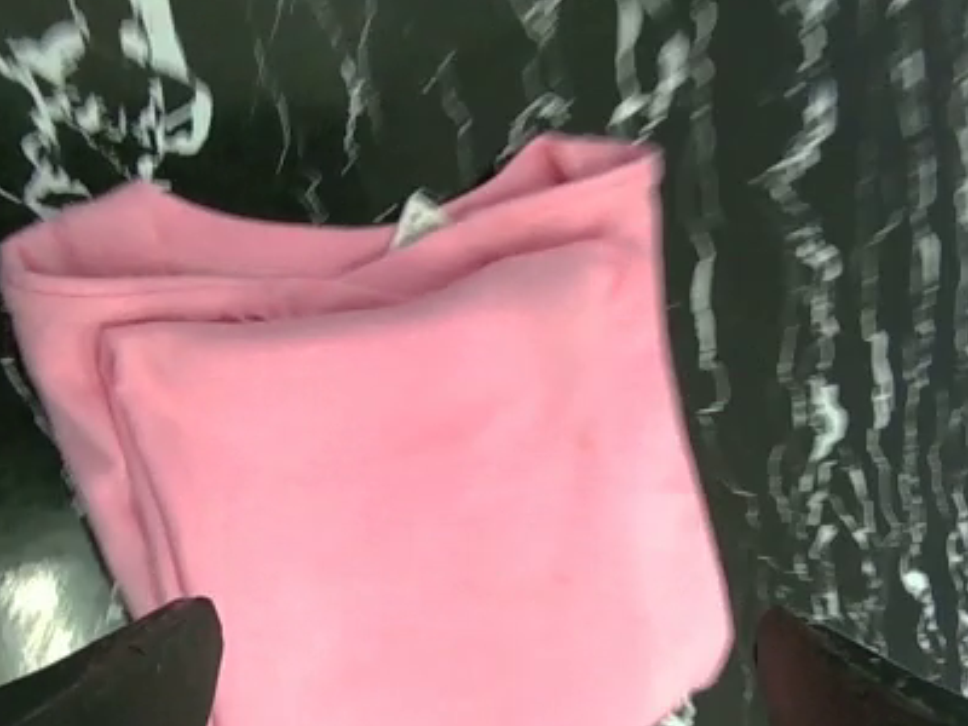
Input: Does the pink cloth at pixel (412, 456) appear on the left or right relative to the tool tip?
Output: left
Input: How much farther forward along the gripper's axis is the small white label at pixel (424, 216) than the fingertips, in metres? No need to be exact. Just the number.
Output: 0.20
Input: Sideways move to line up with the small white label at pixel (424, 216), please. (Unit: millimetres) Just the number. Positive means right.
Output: -25
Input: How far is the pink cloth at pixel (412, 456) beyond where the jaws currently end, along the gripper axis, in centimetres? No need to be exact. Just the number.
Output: 12
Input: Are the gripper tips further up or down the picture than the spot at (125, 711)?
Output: up
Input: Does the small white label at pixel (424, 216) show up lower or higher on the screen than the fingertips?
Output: higher
